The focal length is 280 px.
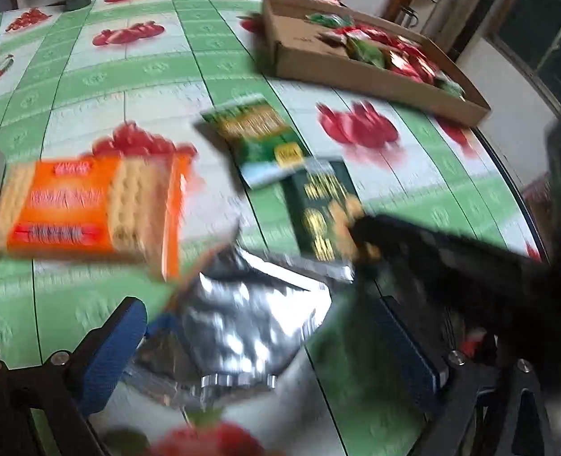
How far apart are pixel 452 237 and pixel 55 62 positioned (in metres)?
0.39

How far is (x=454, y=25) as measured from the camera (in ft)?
5.42

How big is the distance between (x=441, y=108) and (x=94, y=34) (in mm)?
439

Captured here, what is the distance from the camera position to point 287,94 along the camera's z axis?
0.23 m

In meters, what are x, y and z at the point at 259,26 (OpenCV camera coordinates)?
(-0.022, -0.263, 0.292)

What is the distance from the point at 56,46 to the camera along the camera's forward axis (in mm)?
194

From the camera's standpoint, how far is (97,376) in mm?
60

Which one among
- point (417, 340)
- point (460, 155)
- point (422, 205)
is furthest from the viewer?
point (460, 155)

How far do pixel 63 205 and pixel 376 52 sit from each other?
0.33m

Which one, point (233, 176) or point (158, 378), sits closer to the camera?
point (158, 378)

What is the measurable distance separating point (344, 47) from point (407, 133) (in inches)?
5.00

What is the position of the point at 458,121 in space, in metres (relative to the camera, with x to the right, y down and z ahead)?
(0.244, -0.139, 0.297)

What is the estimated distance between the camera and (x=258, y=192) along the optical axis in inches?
6.63

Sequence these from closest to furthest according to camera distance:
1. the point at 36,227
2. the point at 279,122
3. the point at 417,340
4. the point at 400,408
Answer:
the point at 417,340
the point at 36,227
the point at 400,408
the point at 279,122

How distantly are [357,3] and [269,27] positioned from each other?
81.19 inches

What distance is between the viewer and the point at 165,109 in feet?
0.59

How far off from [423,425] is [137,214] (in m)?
0.21

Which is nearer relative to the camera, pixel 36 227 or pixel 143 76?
pixel 36 227

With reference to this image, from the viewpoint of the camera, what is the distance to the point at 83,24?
8.91 inches

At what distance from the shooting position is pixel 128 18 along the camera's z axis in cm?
24.7

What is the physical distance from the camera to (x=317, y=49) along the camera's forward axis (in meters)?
0.28

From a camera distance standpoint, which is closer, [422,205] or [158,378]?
[158,378]

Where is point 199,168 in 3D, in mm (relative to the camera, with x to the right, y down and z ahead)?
(-50, -37, 165)
